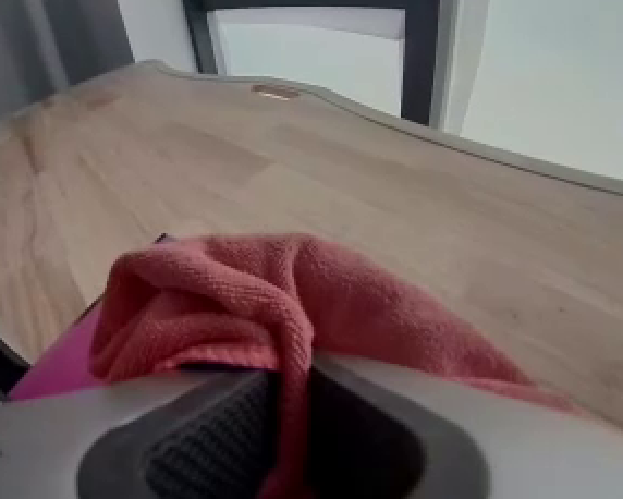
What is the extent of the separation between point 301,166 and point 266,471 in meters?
0.29

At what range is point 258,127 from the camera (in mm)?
425

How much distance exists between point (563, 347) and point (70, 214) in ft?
1.51

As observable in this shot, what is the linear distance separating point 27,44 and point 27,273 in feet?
5.50

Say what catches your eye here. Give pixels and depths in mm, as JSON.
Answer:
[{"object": "red cloth", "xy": [231, 288], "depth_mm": 102}]

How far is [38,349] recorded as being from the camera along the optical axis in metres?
0.20

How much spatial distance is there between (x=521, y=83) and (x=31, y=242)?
2.968 ft

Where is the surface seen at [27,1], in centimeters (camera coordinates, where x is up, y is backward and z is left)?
(107.1, -90.5, 129.8)

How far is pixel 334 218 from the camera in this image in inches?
11.06

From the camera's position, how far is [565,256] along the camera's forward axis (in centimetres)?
22.9

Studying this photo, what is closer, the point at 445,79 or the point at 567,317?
the point at 567,317

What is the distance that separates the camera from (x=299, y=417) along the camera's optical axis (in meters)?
0.10

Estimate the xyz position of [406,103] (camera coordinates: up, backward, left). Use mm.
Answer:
(341, -714, -230)

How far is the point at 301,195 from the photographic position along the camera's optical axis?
1.008 ft

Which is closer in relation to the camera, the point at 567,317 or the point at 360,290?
the point at 360,290

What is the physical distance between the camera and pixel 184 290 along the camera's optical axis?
0.10 m

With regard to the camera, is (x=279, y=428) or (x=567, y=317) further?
(x=567, y=317)

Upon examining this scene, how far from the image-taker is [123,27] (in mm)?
872
